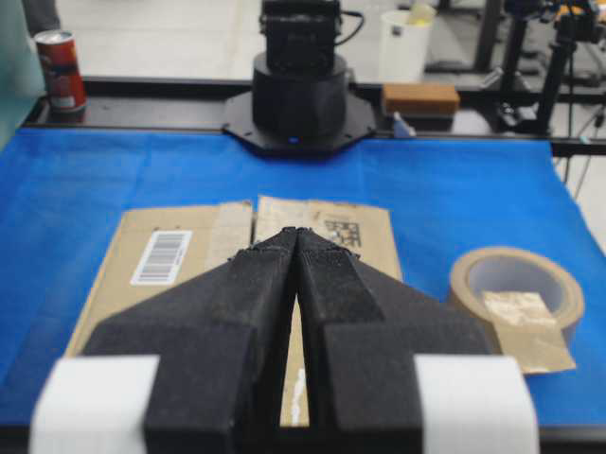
Query: How far is the spot at (34, 311) from me, looking through this camera?
A) 76.4 centimeters B) 54.5 centimeters C) 38.8 centimeters
Result: C
Query: how far between the spot at (67, 260) and the spot at (75, 228)
A) 12.0 centimeters B) 4.4 centimeters C) 19.8 centimeters D) 7.3 centimeters
Result: B
Query: please estimate depth for the spot at (30, 296)
A) 82.1 centimeters B) 19.5 centimeters C) 40.1 centimeters
Result: C
Query: Depth of the spot at (49, 265) from the viewer?
A) 43.1 centimeters B) 93.0 centimeters C) 20.0 centimeters D) 200.7 centimeters
Result: A
Query: From the spot at (49, 265), how far is the spot at (30, 296)?
A) 7.1 centimeters B) 3.6 centimeters
Result: B
Query: Of the spot at (79, 287) and the spot at (75, 228), which has the smaller depth?
A) the spot at (79, 287) B) the spot at (75, 228)
Result: A
Query: How far are the spot at (92, 256) and the spot at (79, 287) from each other?
A) 3.6 centimeters B) 0.8 centimeters C) 1.8 centimeters D) 0.4 centimeters
Result: A
Query: What distance separates the spot at (92, 256) from the camera?
A) 20.6 centimeters B) 4.5 centimeters C) 44.2 centimeters D) 9.6 centimeters
Result: C
